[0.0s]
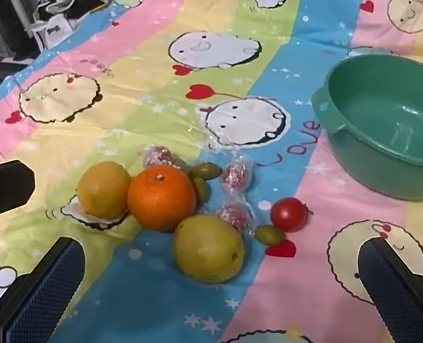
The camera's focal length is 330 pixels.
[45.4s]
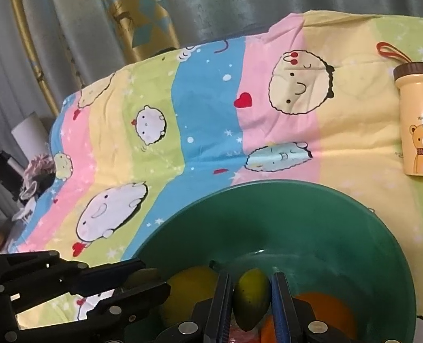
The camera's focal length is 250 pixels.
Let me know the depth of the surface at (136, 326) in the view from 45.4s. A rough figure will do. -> 7 in.
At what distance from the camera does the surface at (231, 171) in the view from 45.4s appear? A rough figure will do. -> 15 in.
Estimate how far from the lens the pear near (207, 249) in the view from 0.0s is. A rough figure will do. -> 10 in.
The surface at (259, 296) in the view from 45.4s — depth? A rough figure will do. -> 4 in.
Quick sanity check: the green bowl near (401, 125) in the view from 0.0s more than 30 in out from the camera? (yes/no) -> No.
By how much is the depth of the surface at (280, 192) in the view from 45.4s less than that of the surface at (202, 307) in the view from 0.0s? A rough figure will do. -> 2 in.
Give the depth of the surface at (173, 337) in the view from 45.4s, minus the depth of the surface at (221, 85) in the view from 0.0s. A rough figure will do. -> -16 in.
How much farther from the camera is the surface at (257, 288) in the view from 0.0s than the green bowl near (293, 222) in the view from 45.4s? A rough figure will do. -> 2 in.
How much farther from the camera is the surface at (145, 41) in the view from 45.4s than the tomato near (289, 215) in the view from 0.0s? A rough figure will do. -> 20 in.
